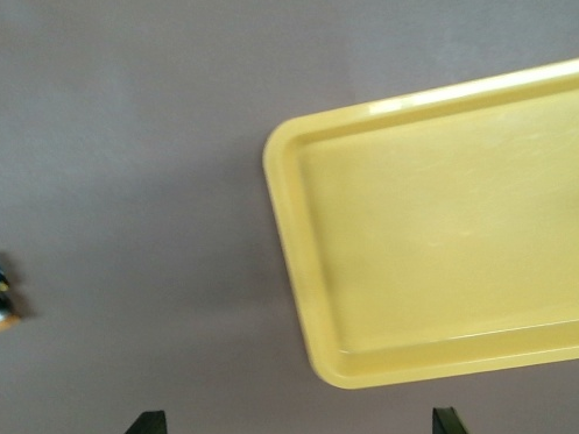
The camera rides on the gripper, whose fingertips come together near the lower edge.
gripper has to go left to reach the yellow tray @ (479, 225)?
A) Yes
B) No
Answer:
B
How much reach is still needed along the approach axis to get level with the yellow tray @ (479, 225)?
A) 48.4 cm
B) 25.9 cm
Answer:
B
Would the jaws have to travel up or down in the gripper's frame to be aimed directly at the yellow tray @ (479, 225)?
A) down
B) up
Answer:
B
